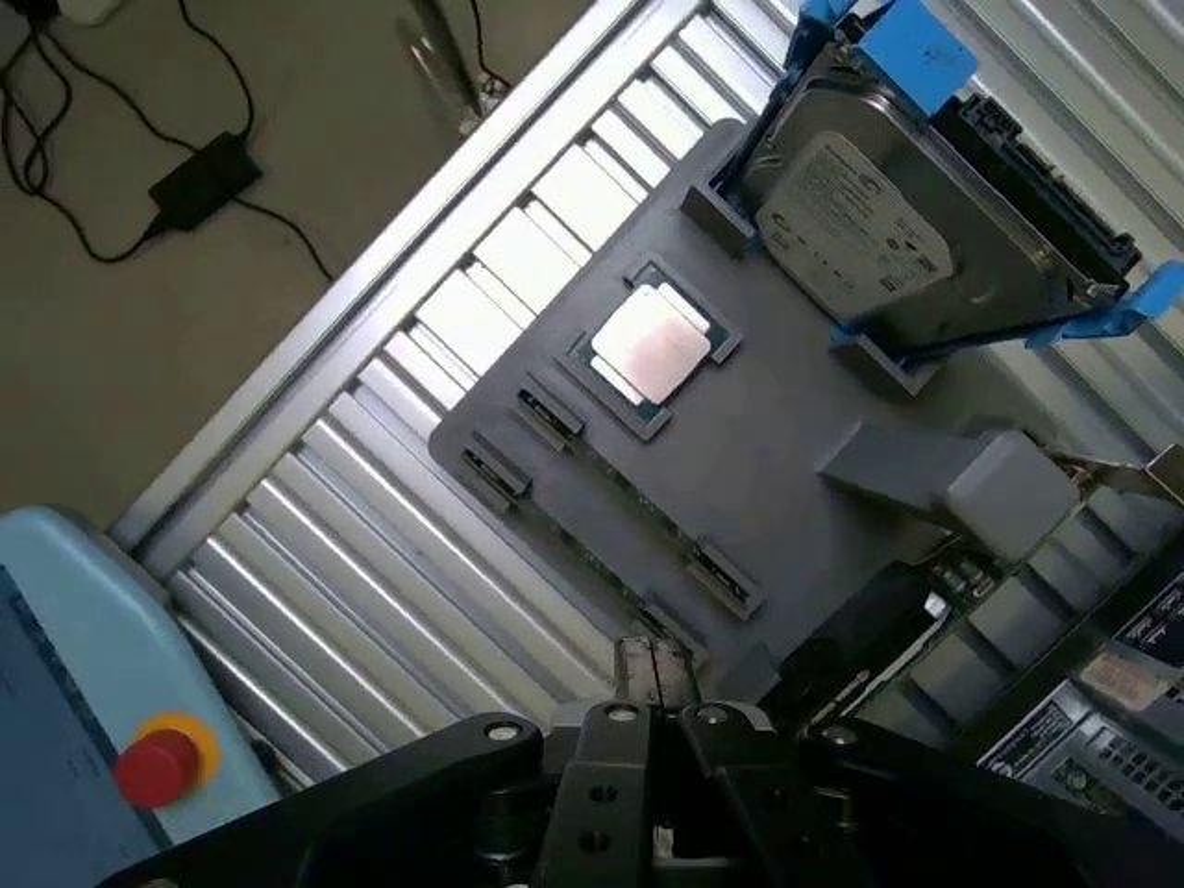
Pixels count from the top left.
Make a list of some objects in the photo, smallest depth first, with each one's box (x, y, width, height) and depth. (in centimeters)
silver CPU processor: [590, 283, 120, 124]; 32.0 cm
gray plastic tray: [431, 122, 618, 577]; 33.8 cm
black power adapter: [150, 133, 111, 98]; 116.9 cm

